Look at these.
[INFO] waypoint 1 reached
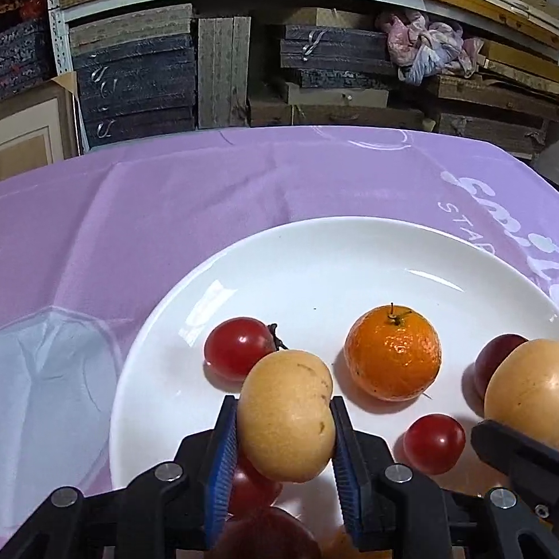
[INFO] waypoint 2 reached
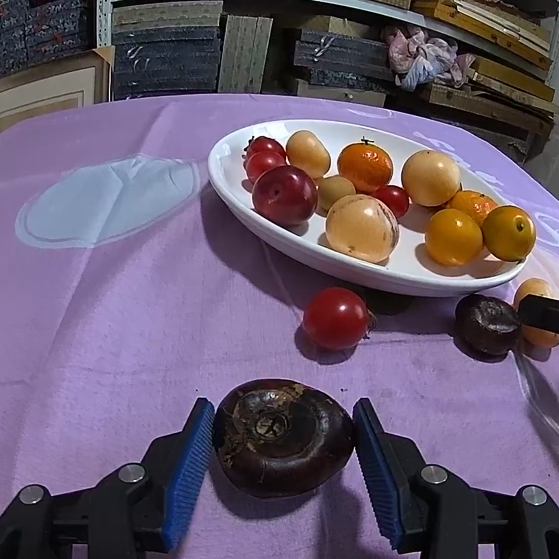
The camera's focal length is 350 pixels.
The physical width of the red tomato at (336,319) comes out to 0.032 metres.
